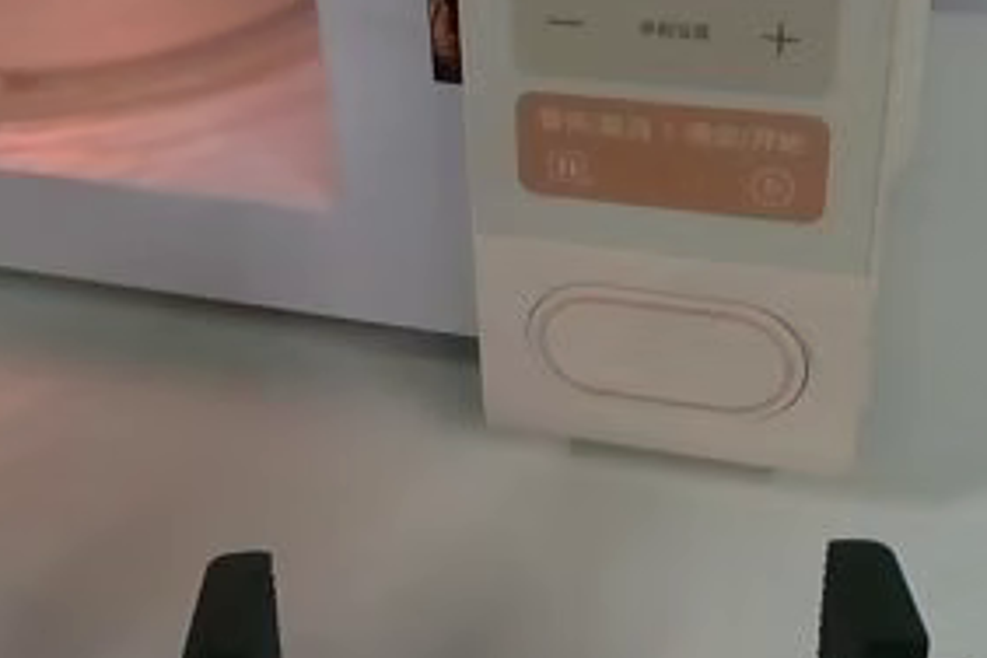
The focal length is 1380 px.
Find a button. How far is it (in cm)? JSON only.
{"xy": [645, 348], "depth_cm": 28.2}
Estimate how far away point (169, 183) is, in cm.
33.9
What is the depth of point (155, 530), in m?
0.302
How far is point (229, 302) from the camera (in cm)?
37.0
